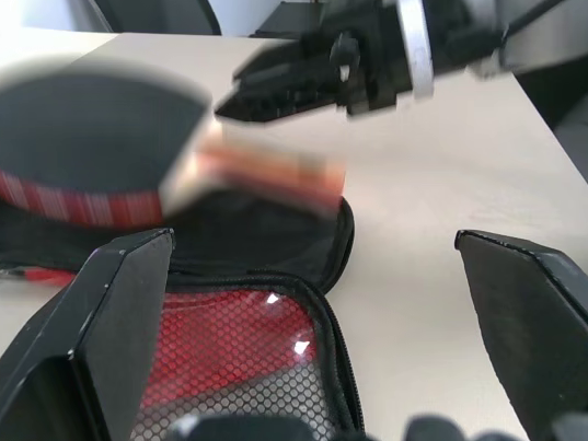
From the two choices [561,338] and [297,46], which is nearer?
[561,338]

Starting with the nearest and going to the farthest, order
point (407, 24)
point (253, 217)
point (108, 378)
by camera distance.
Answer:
point (108, 378), point (407, 24), point (253, 217)

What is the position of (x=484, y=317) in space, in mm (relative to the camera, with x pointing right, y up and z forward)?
(41, -21, 94)

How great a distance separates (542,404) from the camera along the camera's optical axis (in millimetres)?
74

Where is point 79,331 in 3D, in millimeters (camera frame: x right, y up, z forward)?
(-30, -16, 60)

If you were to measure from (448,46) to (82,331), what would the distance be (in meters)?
0.207

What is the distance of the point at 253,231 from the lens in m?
0.298

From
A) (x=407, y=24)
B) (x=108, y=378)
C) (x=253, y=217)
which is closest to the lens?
(x=108, y=378)

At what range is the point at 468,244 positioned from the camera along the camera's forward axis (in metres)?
0.103

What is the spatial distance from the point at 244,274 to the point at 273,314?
33 mm

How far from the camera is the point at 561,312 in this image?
69 millimetres

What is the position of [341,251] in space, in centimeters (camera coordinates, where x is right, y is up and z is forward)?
(3.0, -2.0, 28.1)

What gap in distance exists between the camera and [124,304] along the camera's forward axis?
72 millimetres

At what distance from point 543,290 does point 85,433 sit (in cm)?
7.6

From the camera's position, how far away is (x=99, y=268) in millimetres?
72

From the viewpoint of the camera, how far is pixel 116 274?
0.071 m

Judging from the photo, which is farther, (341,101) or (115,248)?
(341,101)

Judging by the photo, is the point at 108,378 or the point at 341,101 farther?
the point at 341,101

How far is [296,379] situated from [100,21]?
98.0 centimetres

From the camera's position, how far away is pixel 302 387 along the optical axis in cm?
21.0

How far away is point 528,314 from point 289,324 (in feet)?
0.550

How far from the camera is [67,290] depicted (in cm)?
6.8
